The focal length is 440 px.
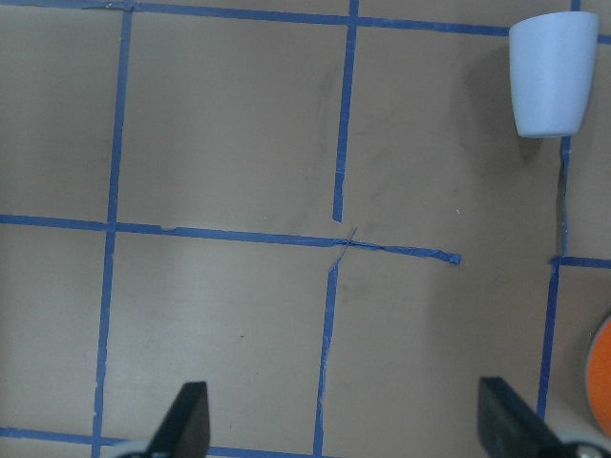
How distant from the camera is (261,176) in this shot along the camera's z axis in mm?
479

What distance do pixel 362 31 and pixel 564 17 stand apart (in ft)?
0.626

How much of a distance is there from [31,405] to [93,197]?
0.797 ft

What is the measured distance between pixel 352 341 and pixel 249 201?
0.188m

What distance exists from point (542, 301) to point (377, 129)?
0.845 ft

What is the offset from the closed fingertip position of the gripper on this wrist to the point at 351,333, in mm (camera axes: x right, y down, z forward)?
(37, 54, 320)

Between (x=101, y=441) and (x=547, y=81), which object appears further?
(x=101, y=441)

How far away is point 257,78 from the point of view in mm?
476

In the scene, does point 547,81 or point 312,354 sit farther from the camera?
point 312,354

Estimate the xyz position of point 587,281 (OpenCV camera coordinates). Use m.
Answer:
(0.302, 0.055, 0.476)

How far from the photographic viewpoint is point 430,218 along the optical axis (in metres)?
0.477

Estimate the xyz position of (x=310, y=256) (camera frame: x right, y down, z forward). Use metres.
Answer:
(0.004, 0.028, 0.480)

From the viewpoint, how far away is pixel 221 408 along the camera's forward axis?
0.485m

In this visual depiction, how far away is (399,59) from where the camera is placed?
47.4cm

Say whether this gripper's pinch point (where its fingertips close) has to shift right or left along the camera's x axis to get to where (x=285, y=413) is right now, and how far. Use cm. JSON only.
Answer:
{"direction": "left", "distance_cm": 3.5}

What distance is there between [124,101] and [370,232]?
30.1cm

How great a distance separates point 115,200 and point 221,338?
18.9 cm

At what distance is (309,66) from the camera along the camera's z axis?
1.559ft

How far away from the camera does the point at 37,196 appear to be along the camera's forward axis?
1.585ft

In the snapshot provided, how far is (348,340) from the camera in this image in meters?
0.481

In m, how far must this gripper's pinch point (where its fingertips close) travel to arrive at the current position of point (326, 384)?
0.340

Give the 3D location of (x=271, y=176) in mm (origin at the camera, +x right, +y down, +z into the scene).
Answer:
(-38, -58, 479)

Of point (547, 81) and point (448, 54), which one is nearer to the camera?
point (547, 81)

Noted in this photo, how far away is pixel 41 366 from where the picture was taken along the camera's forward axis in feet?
1.600

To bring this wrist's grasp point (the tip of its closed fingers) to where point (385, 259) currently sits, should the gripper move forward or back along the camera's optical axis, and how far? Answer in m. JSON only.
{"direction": "forward", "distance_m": 0.318}
